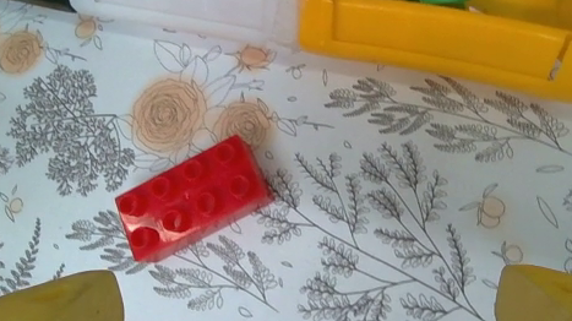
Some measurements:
Q1. Which side of the frame, right or left, is free of the red brick @ (191, 197)?
A1. right

Q2. If the image were cropped to keep only x < width / 2, would the red brick @ (191, 197) be cut out?
A2. no

